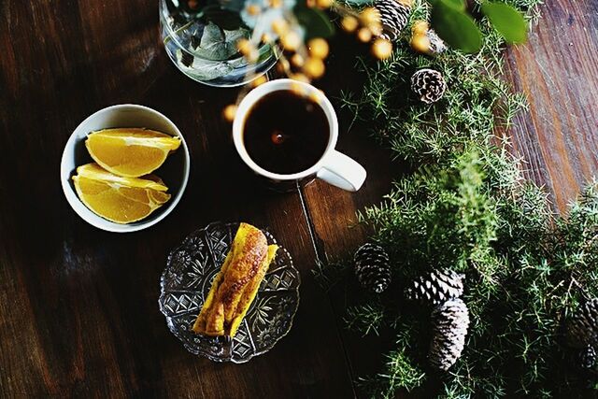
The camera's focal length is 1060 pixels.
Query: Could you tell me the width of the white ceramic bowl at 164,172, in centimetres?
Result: 11.5 centimetres
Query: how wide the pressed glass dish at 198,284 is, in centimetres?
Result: Best guess: 12.7 centimetres.
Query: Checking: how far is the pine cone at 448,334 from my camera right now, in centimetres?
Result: Close to 91.8 centimetres.
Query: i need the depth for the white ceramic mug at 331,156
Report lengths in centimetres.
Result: About 90.7 centimetres.
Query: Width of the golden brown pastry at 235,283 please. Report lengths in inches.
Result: It's about 1.5 inches across.
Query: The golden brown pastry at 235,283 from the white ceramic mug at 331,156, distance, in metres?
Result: The distance is about 0.141 metres.
